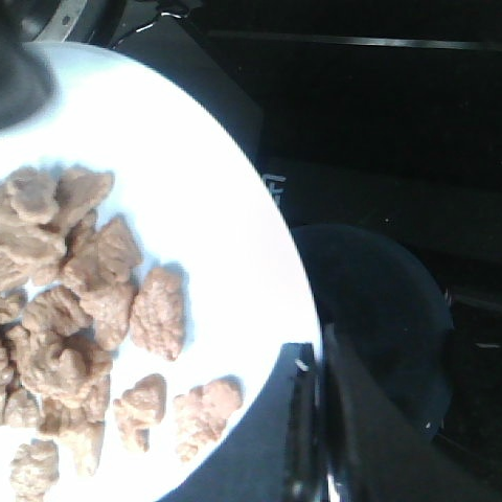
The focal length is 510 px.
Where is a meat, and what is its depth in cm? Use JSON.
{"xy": [157, 316], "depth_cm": 13.9}
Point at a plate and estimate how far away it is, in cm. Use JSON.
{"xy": [201, 213], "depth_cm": 13.2}
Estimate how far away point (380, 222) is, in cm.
23.5
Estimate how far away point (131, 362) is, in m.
0.145
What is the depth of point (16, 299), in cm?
14.7
